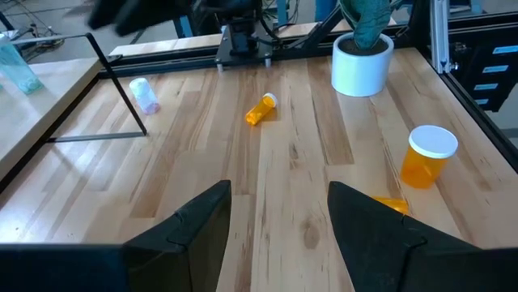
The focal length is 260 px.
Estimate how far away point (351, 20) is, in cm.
39.5
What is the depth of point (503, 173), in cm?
32.0
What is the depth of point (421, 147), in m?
0.284
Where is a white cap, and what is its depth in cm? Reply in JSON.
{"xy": [432, 140], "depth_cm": 28.6}
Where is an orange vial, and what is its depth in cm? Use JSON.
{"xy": [267, 104], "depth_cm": 45.5}
